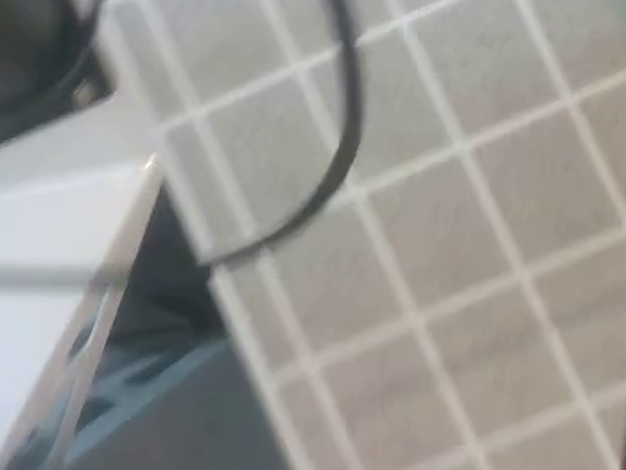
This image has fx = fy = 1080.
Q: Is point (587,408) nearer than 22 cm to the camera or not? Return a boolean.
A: False
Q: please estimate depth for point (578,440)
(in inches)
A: 14.0 in
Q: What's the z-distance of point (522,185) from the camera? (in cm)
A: 36.5 cm
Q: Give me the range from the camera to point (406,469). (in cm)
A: 36.0 cm
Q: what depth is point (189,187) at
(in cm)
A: 37.6 cm
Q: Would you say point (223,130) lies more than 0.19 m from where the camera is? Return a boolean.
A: True
